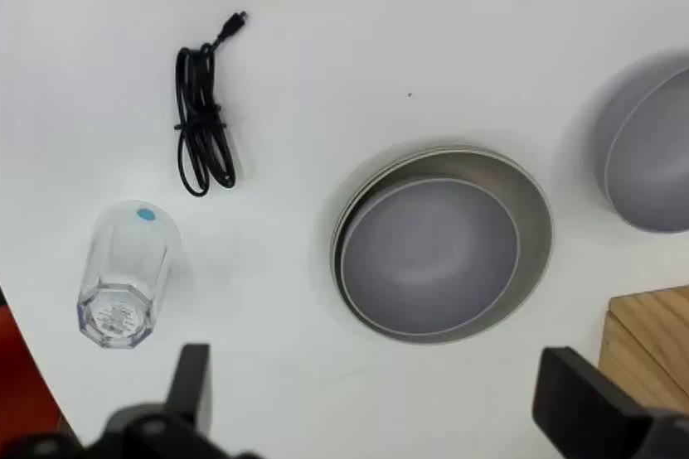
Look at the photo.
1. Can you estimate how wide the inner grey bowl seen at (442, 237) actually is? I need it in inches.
8.3 in.
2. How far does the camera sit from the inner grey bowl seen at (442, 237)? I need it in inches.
25.7 in.
